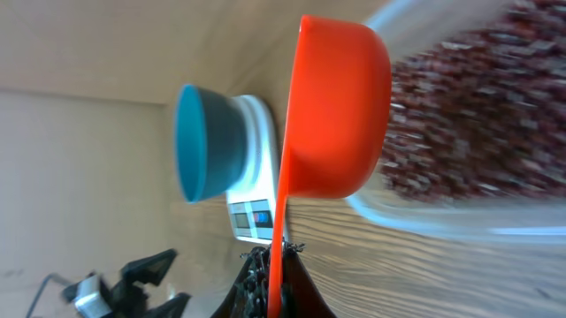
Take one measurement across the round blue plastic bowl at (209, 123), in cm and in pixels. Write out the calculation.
True span ≈ 13.7 cm
Edge pixels: (210, 91), (210, 197)
Span in the image = 197 - 91 = 106 px
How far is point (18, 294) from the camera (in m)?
0.895
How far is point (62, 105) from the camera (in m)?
0.955
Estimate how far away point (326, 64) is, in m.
0.093
